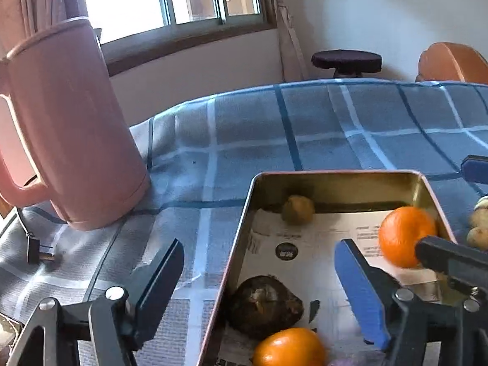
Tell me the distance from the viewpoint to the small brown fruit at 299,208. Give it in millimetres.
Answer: About 207 mm
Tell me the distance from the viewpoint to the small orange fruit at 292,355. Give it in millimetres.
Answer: About 103 mm
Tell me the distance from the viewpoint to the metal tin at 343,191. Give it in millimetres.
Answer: About 216 mm
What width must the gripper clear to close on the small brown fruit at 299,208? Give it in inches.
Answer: About 1.1 in
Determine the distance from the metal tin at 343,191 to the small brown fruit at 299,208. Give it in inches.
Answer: About 1.7 in
